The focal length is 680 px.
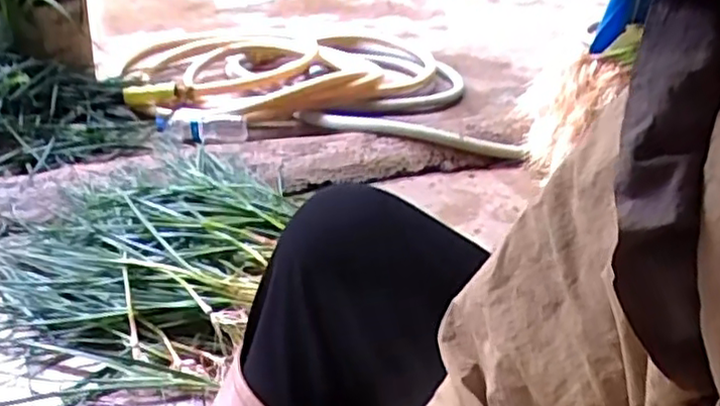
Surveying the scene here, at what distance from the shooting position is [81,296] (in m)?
1.05

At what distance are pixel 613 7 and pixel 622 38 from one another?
11.8 centimetres

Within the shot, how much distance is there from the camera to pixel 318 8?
7.612ft

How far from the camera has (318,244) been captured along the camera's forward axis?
52.5 cm

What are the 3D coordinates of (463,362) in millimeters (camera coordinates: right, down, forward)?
(58, 89, 377)

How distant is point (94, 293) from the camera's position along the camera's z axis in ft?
3.44

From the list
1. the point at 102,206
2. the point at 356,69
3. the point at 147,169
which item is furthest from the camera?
the point at 356,69

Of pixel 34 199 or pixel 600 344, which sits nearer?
pixel 600 344

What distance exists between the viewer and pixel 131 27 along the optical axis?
6.837 feet

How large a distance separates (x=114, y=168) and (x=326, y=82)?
0.54m

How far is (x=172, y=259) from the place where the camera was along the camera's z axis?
1.03m

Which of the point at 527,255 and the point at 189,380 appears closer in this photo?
the point at 527,255

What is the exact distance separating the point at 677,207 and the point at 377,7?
2.09 metres

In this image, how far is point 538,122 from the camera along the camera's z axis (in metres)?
1.53

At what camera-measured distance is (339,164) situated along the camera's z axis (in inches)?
57.76

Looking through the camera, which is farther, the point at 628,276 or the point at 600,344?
the point at 600,344

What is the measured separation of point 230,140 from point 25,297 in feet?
1.96

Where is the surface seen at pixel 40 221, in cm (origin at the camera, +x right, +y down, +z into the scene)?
(-57.3, 3.4, 121.4)

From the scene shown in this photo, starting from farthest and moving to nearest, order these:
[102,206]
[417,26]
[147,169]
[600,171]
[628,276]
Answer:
[417,26] → [147,169] → [102,206] → [600,171] → [628,276]

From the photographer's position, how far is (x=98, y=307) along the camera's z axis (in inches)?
40.62

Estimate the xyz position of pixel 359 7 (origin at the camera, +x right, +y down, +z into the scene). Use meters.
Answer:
(-0.002, -0.627, 2.172)

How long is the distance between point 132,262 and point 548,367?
863 millimetres

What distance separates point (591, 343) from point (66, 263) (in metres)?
1.00
